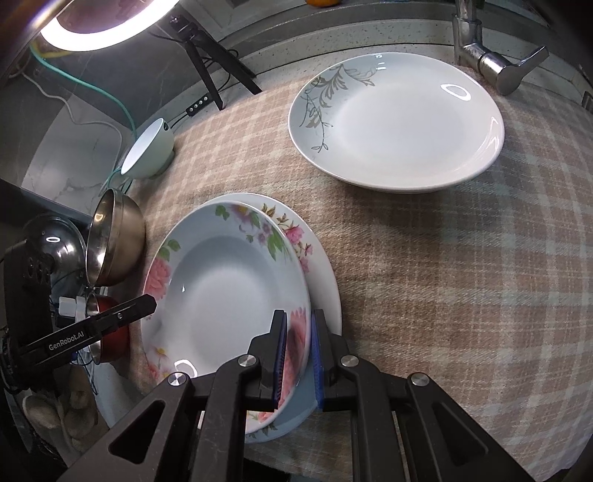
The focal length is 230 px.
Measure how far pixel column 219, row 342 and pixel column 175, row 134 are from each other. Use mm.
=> Looks like 472 millimetres.
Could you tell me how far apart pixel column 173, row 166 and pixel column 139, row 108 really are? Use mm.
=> Estimated: 364 millimetres.
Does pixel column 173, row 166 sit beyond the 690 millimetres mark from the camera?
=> No
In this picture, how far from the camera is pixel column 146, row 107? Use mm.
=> 406 millimetres.
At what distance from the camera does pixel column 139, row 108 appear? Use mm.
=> Looks like 403 millimetres.
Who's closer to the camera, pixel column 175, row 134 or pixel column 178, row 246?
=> Looks like pixel column 178, row 246.
